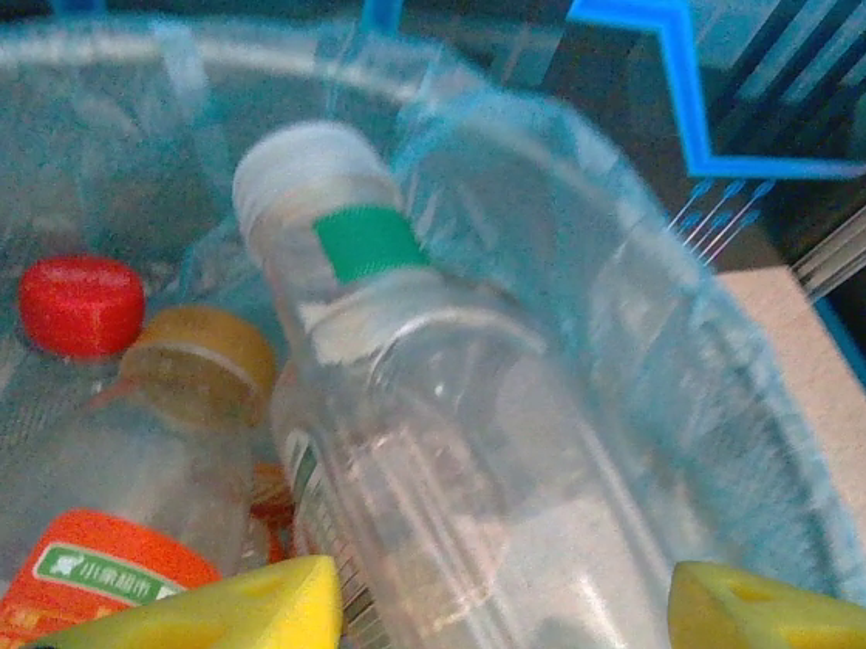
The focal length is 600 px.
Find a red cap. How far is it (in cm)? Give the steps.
Location: (81, 300)
Endpoints: (81, 255), (81, 357)
Span in pixels = 357 − 255 = 102 px
Actual span ≈ 3.0 cm
Distance = focal length × actual span ÷ span in pixels = 600 × 3.0 ÷ 102 = 17.6 cm
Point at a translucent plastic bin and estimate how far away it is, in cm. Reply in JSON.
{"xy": [132, 115], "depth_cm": 15.4}
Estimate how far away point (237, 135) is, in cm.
16.8
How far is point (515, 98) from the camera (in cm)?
16.9
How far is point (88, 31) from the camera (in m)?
0.141
